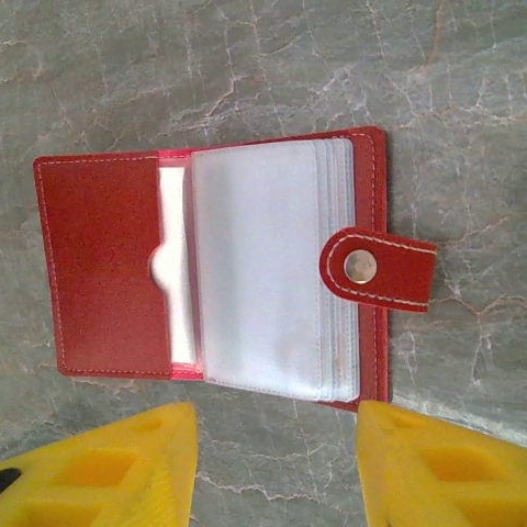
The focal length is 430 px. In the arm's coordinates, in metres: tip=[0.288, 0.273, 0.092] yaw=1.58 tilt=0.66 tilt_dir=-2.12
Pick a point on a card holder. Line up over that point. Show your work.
Card holder: at (215, 280)
Where the gripper would land: (385, 340)
Offset right in the picture ≈ -0.067 m
Offset up in the picture ≈ 0.018 m
Picture right, in the arm's axes = (cos(yaw), sin(yaw)) = (cos(1.58), sin(1.58)) = (-0.009, 1.000)
Picture up, in the arm's axes = (-sin(yaw), cos(yaw)) = (-1.000, -0.009)
Move = offset right * picture right + offset up * picture up = -0.067 * (-0.009, 1.000) + 0.018 * (-1.000, -0.009) = (-0.017, -0.067) m
Target = tip + move = (0.288, 0.273) + (-0.017, -0.067) = (0.271, 0.206) m
Length of the move = sqrt((-0.017)^2 + (-0.067)^2) = 0.069 m
Lined up before moving (within 0.02 m)? 0.069 >= 0.02, so no
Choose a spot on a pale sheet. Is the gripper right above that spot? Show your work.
Pale sheet: at (175, 286)
Where the gripper would land: (385, 340)
Offset right in the picture ≈ -0.088 m
Offset up in the picture ≈ 0.013 m
Picture right, in the arm's axes = (cos(yaw), sin(yaw)) = (cos(1.58), sin(1.58)) = (-0.009, 1.000)
Picture up, in the arm's axes = (-sin(yaw), cos(yaw)) = (-1.000, -0.009)
Move = offset right * picture right + offset up * picture up = -0.088 * (-0.009, 1.000) + 0.013 * (-1.000, -0.009) = (-0.012, -0.088) m
Target = tip + move = (0.288, 0.273) + (-0.012, -0.088) = (0.276, 0.185) m
Length of the move = sqrt((-0.012)^2 + (-0.088)^2) = 0.089 m
Lined up (within 0.02 m)? 0.089 >= 0.02, so no
